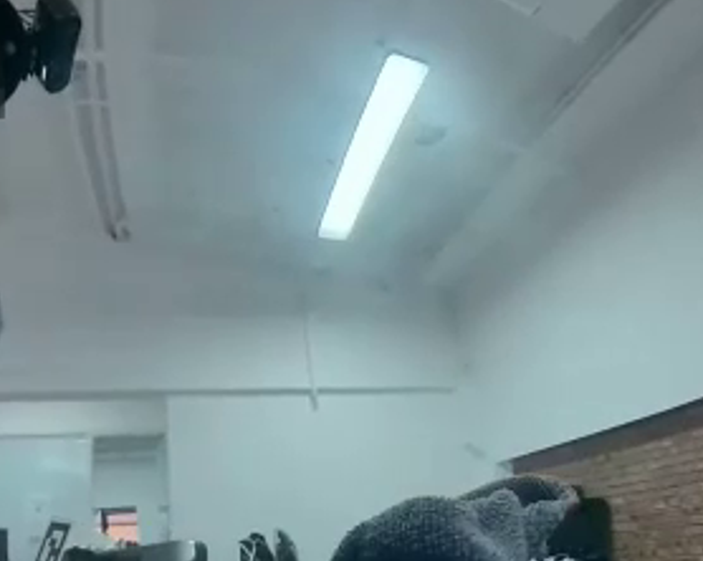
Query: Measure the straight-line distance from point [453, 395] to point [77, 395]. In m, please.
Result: 3.05 m
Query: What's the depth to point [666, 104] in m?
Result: 1.91 m
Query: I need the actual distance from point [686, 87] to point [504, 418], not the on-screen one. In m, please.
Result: 2.70 m
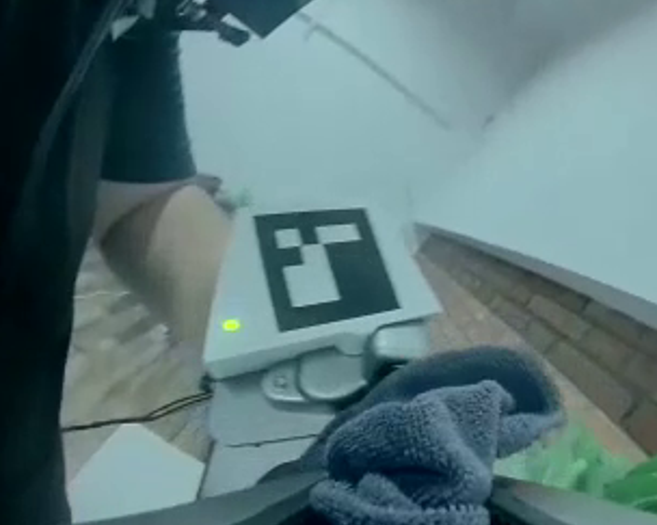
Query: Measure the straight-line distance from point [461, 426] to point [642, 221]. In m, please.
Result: 0.54 m
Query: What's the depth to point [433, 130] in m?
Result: 2.31 m
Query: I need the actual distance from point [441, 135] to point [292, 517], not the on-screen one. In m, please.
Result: 2.60 m
